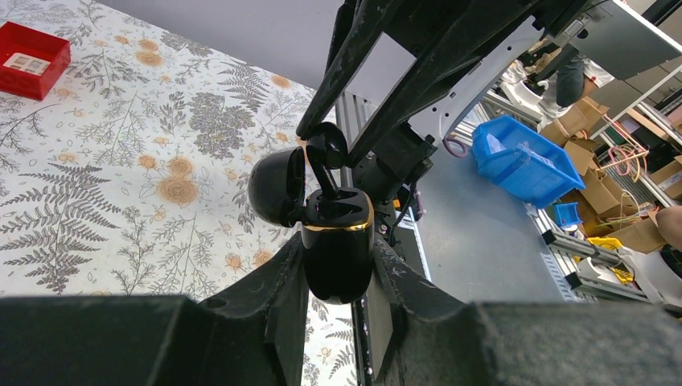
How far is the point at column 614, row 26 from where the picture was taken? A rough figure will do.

Roughly 83 cm from the viewpoint.

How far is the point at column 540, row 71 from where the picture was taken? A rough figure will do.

Roughly 134 cm from the viewpoint.

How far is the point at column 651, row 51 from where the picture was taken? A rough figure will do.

Roughly 83 cm from the viewpoint.

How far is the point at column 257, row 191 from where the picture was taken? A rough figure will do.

Roughly 12 cm from the viewpoint.

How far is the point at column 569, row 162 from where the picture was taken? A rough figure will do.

Roughly 87 cm from the viewpoint.

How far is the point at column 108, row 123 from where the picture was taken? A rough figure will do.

Roughly 45 cm from the viewpoint.

